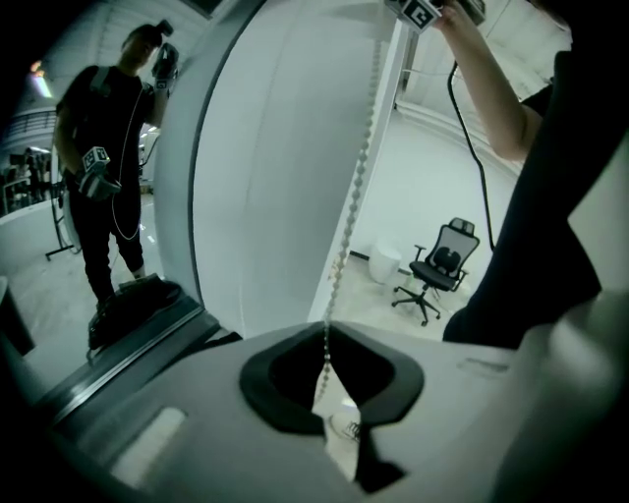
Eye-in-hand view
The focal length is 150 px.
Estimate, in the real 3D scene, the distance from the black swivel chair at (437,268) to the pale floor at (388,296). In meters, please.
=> Roughly 0.781 m
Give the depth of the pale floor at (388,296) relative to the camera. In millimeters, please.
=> Roughly 1944 mm
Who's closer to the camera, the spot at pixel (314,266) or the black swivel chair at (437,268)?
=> The spot at pixel (314,266)
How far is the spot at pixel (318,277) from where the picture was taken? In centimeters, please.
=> Roughly 22.8 cm
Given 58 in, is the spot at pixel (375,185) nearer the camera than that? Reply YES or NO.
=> NO
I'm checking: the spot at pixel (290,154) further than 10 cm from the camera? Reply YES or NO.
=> YES
